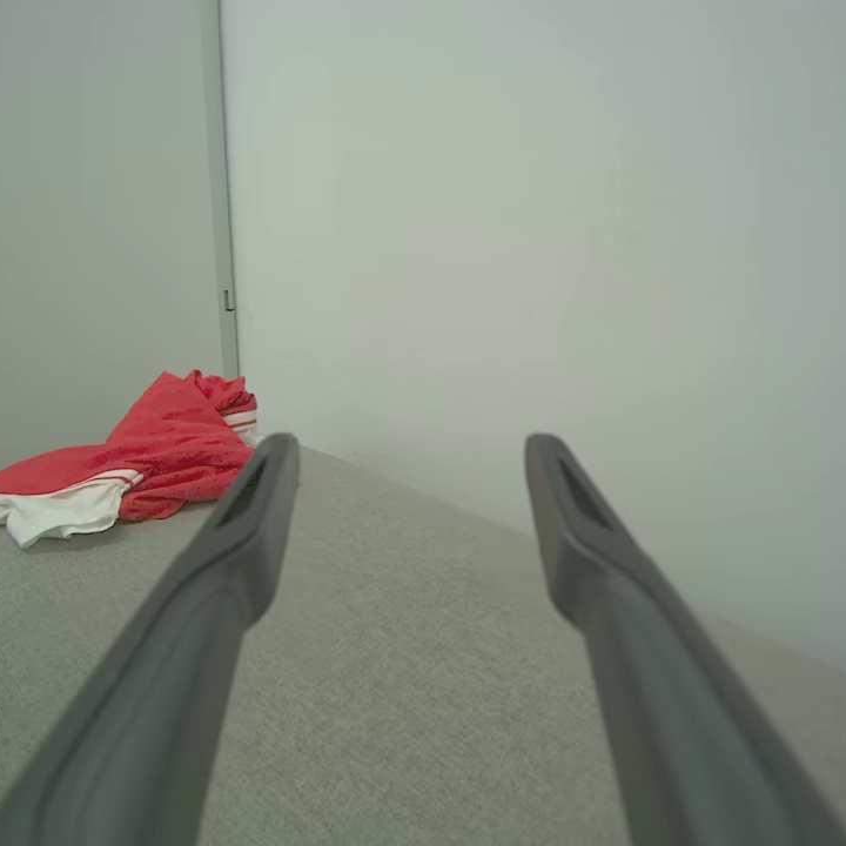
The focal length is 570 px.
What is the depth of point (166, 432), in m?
0.521
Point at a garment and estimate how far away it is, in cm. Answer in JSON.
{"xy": [168, 460], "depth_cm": 48.9}
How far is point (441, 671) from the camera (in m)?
0.320
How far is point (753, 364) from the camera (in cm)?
51.1
